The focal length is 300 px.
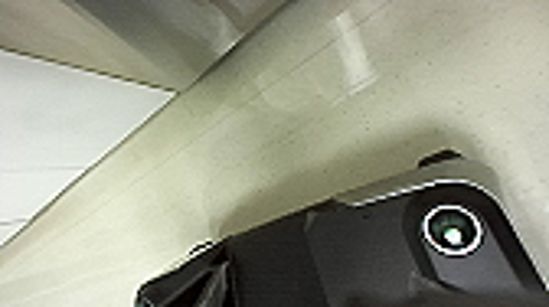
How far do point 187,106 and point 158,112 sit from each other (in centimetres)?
13.6

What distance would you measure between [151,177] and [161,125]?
0.18 metres

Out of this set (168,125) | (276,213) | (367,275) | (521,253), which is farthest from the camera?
(168,125)

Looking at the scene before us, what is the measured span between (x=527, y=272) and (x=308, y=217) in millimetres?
241

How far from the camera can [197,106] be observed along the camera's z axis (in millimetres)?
878

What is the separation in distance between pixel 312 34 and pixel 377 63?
0.18 m

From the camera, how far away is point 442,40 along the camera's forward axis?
58.7 centimetres

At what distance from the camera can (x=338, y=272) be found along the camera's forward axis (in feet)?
1.26

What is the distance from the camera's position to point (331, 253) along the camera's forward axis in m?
0.39

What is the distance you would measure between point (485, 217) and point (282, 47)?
1.935 ft

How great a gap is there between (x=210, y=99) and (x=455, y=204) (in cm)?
69.0

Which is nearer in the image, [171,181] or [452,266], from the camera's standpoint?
[452,266]

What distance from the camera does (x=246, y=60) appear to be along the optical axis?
79.8cm

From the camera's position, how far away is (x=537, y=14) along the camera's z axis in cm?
51.6

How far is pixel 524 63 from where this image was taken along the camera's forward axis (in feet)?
1.71

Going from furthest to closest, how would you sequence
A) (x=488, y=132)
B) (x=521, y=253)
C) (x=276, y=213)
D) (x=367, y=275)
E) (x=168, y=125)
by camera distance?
(x=168, y=125), (x=276, y=213), (x=488, y=132), (x=367, y=275), (x=521, y=253)

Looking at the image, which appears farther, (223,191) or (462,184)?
(223,191)

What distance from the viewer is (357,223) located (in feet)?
1.24

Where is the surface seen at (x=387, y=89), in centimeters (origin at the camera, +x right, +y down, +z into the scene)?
(24.4, -13.7, 63.4)

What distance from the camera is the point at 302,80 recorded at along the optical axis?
0.72 metres

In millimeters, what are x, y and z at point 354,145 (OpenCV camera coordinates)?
(181, -18, 662)

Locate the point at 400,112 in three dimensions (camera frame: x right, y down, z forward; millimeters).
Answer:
(265, -85, 619)

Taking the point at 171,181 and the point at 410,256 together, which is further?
the point at 171,181
